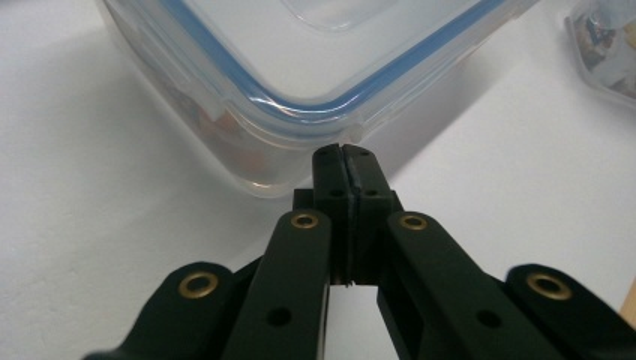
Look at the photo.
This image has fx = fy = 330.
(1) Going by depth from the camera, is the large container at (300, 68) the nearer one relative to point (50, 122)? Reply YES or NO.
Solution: NO.
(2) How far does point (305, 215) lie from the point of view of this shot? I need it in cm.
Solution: Around 8.0 centimeters.
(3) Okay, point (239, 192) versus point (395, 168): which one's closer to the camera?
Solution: Point (239, 192).
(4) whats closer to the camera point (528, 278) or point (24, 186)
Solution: Point (528, 278).
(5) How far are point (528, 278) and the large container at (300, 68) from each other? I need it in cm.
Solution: Around 13.7 centimeters.
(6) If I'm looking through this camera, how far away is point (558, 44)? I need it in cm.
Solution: Around 24.4 centimeters.
